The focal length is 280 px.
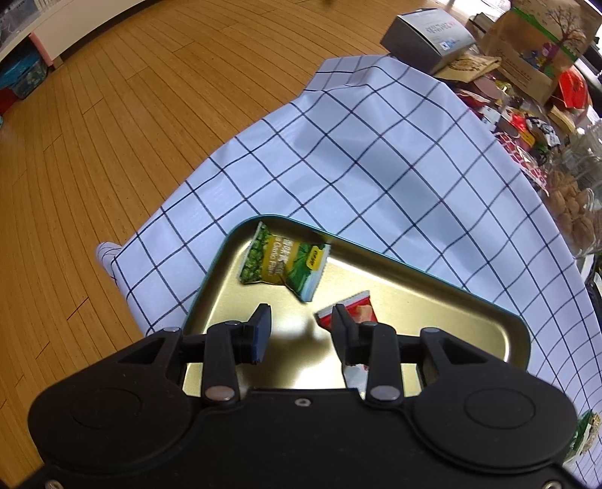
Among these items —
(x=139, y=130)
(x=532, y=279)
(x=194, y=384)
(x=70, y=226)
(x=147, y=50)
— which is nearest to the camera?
(x=194, y=384)

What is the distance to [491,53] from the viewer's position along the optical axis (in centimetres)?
31.6

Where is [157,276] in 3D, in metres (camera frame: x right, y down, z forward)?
(-0.132, 0.028, 0.229)

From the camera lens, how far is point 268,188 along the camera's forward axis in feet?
0.868

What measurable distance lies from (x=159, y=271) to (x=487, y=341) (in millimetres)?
326

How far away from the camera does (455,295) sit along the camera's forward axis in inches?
8.90

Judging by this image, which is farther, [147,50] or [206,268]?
[147,50]

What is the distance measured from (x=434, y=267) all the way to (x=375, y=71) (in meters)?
0.217

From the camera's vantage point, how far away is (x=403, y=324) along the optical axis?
0.231 metres

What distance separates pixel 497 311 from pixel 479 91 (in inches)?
10.64

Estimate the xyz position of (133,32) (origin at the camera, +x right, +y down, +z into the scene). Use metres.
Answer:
(-0.773, -0.964, 0.809)

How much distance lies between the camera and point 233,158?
0.269 m

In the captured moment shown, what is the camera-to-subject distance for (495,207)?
0.231 meters

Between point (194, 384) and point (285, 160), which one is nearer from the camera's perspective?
point (194, 384)

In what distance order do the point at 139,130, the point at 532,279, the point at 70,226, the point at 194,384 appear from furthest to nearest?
the point at 139,130 → the point at 70,226 → the point at 532,279 → the point at 194,384

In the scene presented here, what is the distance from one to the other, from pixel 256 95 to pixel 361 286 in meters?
0.658

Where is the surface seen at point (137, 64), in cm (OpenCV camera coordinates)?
(-60.1, -65.3, 72.6)

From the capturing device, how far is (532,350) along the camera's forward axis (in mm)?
227

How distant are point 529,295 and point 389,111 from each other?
9.87 inches

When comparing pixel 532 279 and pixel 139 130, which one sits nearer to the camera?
pixel 532 279

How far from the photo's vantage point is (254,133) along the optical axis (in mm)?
279

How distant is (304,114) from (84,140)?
2.559 feet

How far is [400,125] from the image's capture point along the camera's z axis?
24.2 cm
